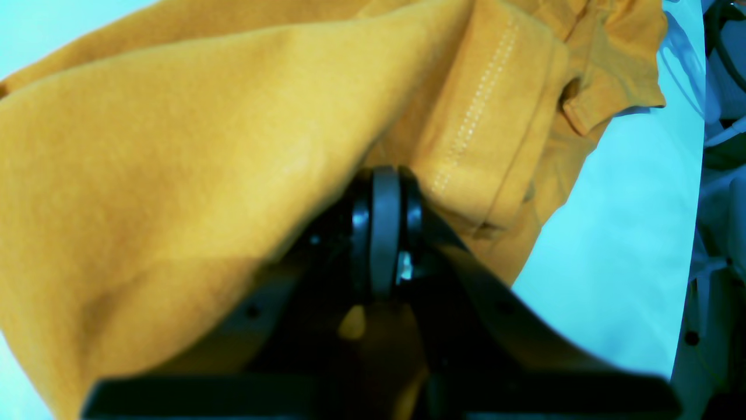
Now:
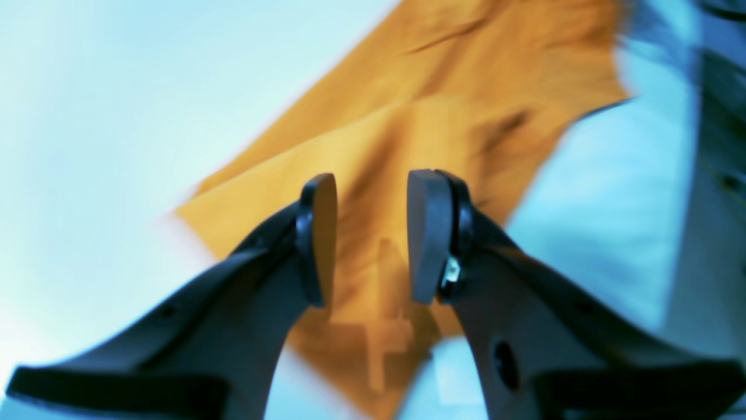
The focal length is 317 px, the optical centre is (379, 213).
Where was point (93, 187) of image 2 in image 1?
out of view
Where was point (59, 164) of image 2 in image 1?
out of view
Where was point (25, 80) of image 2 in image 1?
out of view
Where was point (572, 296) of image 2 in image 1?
on the gripper
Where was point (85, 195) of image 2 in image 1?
out of view
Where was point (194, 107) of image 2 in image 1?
out of view
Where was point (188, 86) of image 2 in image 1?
out of view
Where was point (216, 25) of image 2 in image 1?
out of view
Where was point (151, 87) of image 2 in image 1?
out of view
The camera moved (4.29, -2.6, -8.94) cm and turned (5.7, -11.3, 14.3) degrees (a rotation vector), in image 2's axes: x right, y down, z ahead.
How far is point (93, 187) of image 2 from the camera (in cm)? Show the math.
In image 1: out of view, so can't triangulate
Depth by eye: about 17.6 cm
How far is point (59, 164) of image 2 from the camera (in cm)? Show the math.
In image 1: out of view, so can't triangulate
Depth by eye: about 17.7 cm
